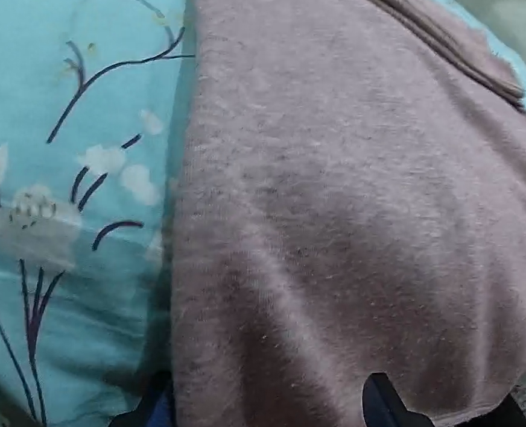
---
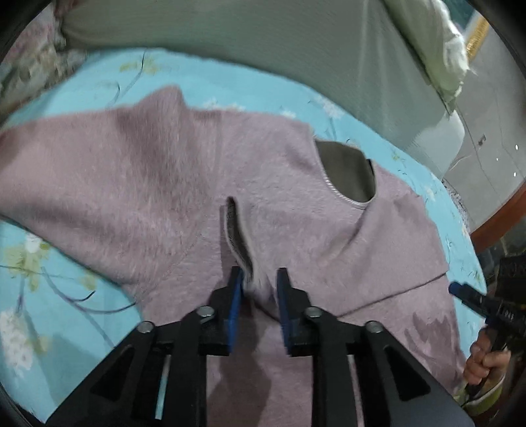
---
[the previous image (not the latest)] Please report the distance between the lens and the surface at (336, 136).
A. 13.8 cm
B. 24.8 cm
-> A
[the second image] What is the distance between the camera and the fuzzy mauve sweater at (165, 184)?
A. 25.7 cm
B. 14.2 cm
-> B
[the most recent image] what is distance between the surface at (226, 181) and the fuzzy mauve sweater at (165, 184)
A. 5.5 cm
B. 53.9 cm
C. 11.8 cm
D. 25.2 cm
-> A
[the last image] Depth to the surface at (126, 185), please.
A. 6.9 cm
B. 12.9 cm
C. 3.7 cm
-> B
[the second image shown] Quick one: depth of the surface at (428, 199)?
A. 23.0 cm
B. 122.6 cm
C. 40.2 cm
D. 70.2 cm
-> C
